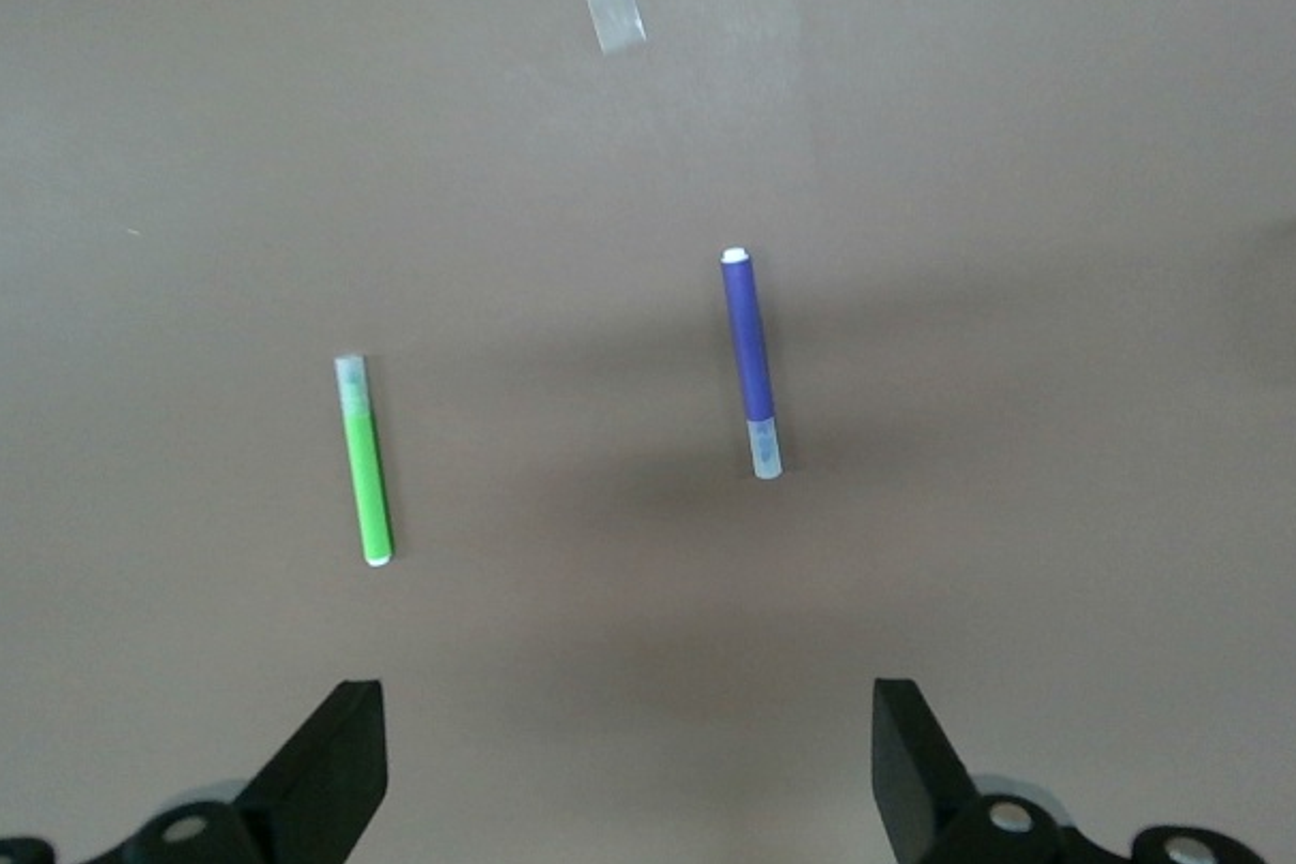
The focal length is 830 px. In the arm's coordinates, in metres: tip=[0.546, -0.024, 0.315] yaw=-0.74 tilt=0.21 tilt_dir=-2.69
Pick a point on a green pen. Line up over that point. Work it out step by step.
Green pen: at (364, 460)
Spot straight below the gripper: (708, 336)
Error right in the image ≈ -0.207 m
Error up in the image ≈ -0.073 m
Image right, in the arm's axes = (cos(yaw), sin(yaw)) = (cos(-0.74), sin(-0.74)) = (0.738, -0.674)
Image up, in the arm's axes = (-sin(yaw), cos(yaw)) = (0.674, 0.738)
Move = error right · image right + error up · image up = -0.207 · (0.738, -0.674) + (-0.073) · (0.674, 0.738) = (-0.202, 0.086) m
New position = tip + move = (0.546, -0.024) + (-0.202, 0.086) = (0.344, 0.062) m
Distance to move = √((-0.202)² + 0.086²) = 0.220 m
Lined up before moving (within 0.02 m)? 0.220 ≥ 0.02, so no
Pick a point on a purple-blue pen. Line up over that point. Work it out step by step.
Purple-blue pen: at (747, 356)
Spot straight below the gripper: (708, 336)
Error right in the image ≈ 0.022 m
Error up in the image ≈ -0.009 m
Image right, in the arm's axes = (cos(yaw), sin(yaw)) = (cos(-0.74), sin(-0.74)) = (0.738, -0.674)
Image up, in the arm's axes = (-sin(yaw), cos(yaw)) = (0.674, 0.738)
Move = error right · image right + error up · image up = 0.022 · (0.738, -0.674) + (-0.009) · (0.674, 0.738) = (0.010, -0.021) m
New position = tip + move = (0.546, -0.024) + (0.010, -0.021) = (0.556, -0.045) m
Distance to move = √(0.010² + (-0.021)²) = 0.023 m
Lined up before moving (within 0.02 m)? 0.023 ≥ 0.02, so no
